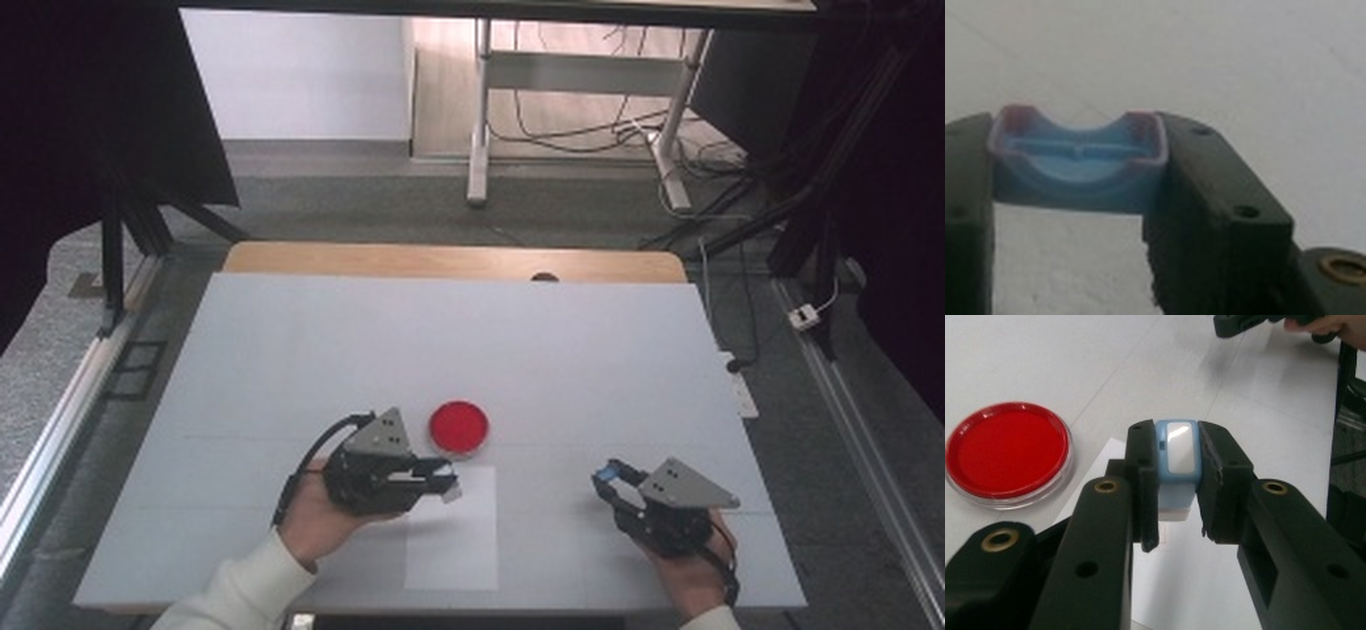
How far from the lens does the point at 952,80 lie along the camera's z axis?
0.573 ft

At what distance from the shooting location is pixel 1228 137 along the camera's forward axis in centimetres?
19.3

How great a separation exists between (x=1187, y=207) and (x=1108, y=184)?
0.01 meters

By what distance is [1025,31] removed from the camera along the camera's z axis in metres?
0.20

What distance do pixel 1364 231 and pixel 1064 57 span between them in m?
0.10

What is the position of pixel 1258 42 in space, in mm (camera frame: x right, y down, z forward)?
(33, -39, 228)

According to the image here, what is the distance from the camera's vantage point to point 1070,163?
8.3 centimetres

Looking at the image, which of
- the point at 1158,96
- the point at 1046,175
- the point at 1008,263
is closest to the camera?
the point at 1046,175

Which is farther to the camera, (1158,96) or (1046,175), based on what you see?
(1158,96)

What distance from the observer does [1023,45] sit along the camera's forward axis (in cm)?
19.3

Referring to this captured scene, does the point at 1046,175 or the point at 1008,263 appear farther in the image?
the point at 1008,263

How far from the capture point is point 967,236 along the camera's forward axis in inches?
2.46

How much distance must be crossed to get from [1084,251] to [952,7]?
9.5 cm

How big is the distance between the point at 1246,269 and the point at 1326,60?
17.0 centimetres

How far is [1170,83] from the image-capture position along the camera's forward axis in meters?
0.20

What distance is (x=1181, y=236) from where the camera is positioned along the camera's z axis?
0.278ft

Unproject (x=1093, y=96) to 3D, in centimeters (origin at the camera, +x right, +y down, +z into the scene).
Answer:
(-1.8, -1.8, 18.7)

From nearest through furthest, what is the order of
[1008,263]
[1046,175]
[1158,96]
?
[1046,175]
[1008,263]
[1158,96]

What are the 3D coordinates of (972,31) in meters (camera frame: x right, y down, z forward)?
(-0.056, -0.039, 0.190)

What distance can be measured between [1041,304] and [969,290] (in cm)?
7.8

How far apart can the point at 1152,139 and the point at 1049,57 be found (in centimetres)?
11.2

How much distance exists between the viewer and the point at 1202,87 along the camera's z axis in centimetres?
20.4
